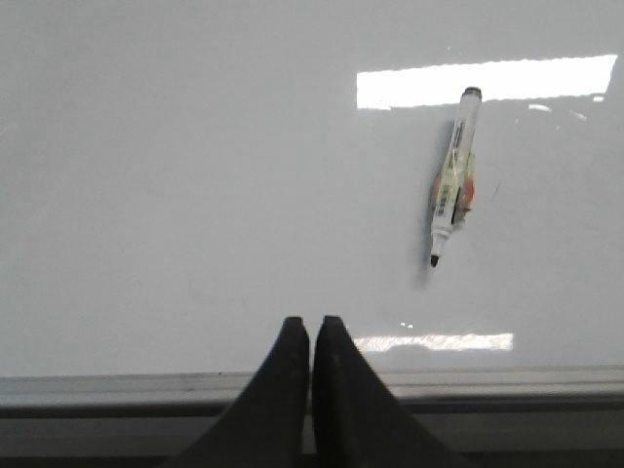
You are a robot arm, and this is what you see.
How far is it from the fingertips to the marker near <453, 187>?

24.8 centimeters.

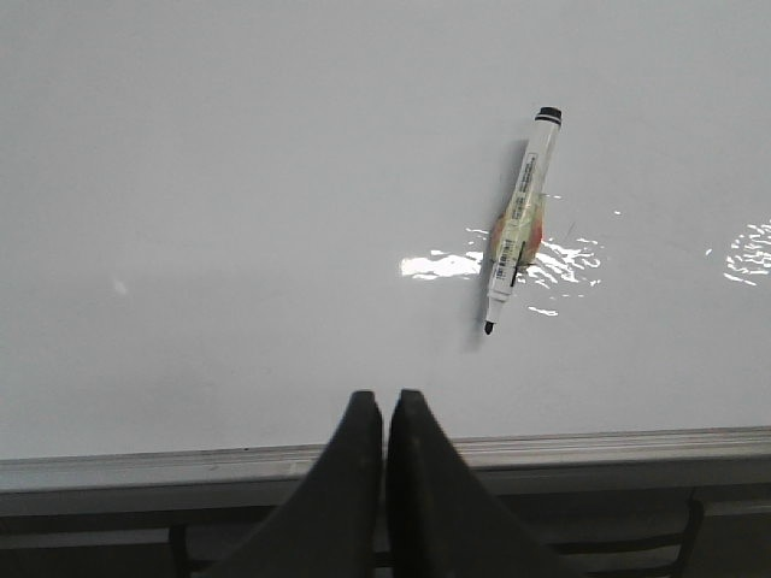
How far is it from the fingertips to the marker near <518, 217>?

24.5 centimeters.

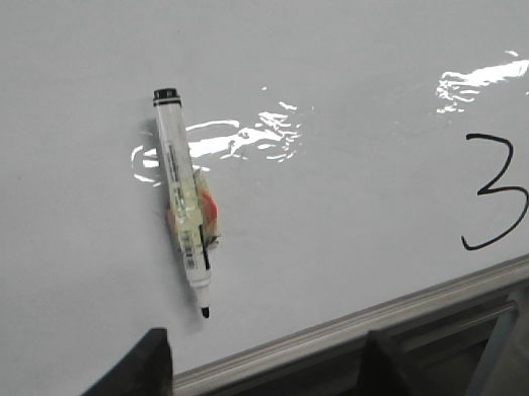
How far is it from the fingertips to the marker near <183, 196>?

17.7 centimeters.

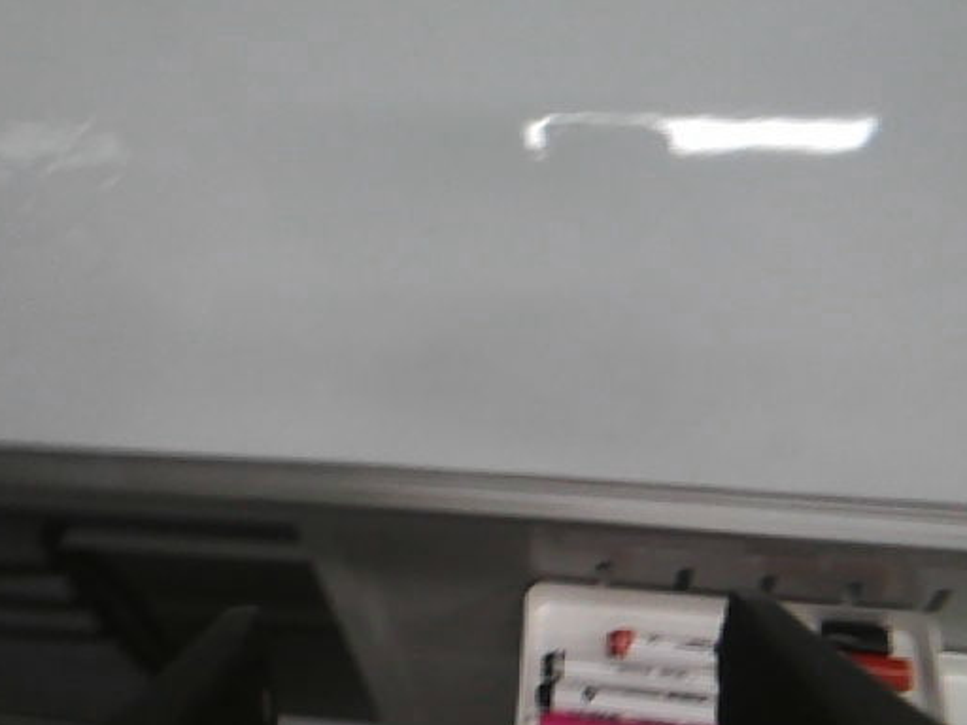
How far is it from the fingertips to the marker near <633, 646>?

36.2 centimeters.

